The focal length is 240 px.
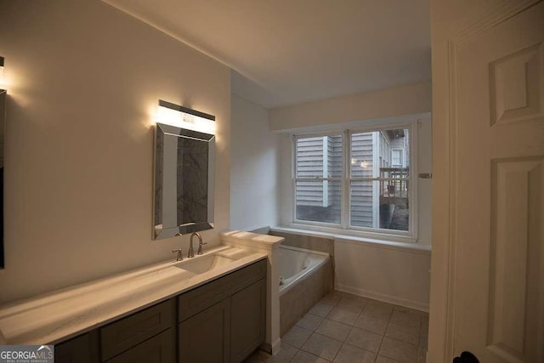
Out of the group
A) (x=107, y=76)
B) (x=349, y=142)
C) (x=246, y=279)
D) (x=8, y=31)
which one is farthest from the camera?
(x=349, y=142)

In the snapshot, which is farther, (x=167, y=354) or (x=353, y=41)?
(x=353, y=41)

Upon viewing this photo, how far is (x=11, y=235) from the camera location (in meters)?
1.21

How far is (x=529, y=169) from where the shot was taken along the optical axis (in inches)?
25.4

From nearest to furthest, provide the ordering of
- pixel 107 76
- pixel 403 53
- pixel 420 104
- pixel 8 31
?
pixel 8 31 → pixel 107 76 → pixel 403 53 → pixel 420 104

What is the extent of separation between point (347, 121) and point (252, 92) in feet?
4.54

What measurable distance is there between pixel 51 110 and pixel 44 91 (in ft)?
0.35

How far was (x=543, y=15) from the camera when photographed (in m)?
0.61

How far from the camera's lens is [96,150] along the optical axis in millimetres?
1504

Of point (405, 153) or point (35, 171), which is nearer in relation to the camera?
point (35, 171)

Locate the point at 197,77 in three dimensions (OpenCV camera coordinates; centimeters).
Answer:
(-67, -94, 214)

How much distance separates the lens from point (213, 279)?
1.60m

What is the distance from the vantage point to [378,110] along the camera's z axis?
3119mm

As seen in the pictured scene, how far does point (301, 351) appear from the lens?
211 centimetres

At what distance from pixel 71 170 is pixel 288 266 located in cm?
286

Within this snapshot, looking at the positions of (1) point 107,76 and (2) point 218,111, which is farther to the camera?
(2) point 218,111

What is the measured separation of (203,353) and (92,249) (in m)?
0.98

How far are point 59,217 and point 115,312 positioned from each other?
661 millimetres

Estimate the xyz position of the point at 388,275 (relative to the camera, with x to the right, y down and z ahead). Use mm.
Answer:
(1488, 1199, 3025)

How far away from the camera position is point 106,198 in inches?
61.1

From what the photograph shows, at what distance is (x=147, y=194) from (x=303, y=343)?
1.94m

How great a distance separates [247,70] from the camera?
253 centimetres

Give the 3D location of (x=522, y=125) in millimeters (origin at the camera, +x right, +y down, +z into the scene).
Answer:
(700, -157, 660)
